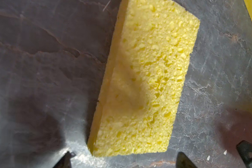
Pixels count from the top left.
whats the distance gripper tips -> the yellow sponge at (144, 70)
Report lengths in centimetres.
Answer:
6.1 cm.
